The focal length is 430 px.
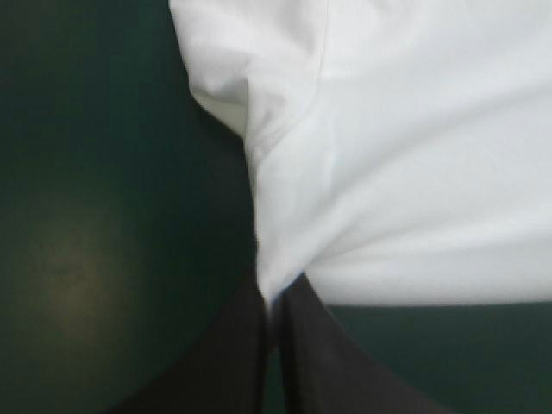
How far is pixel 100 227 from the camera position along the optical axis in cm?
21.5

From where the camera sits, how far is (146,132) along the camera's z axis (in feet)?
0.717

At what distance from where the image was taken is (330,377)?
0.068m

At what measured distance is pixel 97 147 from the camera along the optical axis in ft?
0.713

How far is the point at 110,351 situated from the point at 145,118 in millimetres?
118

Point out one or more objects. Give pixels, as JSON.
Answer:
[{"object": "cloth", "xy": [388, 156]}]

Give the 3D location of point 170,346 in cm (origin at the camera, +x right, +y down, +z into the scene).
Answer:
(-5.1, 8.0, 21.4)

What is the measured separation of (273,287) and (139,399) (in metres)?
0.051

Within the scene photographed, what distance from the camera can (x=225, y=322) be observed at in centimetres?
8.7

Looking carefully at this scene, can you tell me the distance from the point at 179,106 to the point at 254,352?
0.165m

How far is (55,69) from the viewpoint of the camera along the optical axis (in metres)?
0.219

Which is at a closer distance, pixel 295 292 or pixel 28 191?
pixel 295 292

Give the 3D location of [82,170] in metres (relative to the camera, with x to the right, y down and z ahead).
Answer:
(-0.096, -0.008, 0.216)

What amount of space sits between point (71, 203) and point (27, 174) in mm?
26

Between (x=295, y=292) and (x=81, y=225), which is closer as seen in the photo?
(x=295, y=292)

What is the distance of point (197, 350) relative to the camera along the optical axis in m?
0.076

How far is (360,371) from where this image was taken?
0.070 meters
